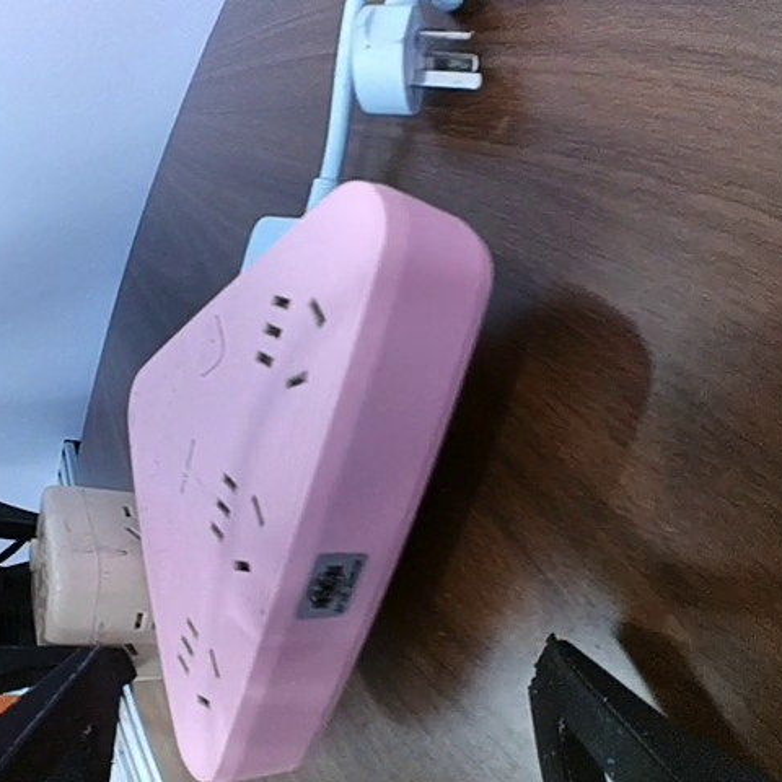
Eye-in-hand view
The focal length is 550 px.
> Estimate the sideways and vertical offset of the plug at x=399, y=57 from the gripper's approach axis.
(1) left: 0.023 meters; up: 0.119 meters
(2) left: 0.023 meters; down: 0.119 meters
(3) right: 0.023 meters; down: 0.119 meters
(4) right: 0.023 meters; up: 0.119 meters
4
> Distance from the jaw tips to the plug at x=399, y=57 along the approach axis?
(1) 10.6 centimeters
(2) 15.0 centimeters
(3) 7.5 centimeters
1
